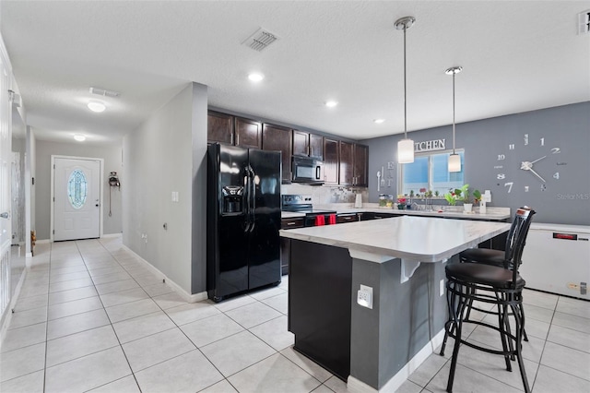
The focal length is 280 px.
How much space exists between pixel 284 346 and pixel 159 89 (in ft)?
9.92

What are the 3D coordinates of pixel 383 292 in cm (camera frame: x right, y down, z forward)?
(51, 55, 160)

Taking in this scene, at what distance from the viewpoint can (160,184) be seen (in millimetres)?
3941

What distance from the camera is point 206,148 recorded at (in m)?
3.25

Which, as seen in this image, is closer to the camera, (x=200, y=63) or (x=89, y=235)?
(x=200, y=63)

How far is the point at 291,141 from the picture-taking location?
4691 mm

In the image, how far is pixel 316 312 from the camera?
1999 mm

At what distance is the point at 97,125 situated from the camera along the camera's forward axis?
5.01 metres

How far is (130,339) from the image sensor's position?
2312mm

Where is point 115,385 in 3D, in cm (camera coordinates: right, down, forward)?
(-113, 118, 177)

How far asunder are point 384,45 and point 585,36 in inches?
58.3

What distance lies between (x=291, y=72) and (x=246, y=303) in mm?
2465

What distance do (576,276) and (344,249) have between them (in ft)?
10.9

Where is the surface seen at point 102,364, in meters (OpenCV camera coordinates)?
(-1.35, 1.18, 1.98)

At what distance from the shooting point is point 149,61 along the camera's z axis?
2562mm

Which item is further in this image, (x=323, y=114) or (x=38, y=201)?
(x=38, y=201)

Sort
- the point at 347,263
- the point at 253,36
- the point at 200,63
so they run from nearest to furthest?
1. the point at 347,263
2. the point at 253,36
3. the point at 200,63

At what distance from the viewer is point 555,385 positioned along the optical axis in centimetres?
180

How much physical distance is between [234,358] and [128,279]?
2.58 metres

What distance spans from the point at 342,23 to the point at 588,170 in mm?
3800

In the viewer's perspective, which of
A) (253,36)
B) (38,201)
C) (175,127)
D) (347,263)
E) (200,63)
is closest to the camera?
(347,263)

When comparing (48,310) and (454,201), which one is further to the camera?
(454,201)

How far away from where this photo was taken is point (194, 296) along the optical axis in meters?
3.13
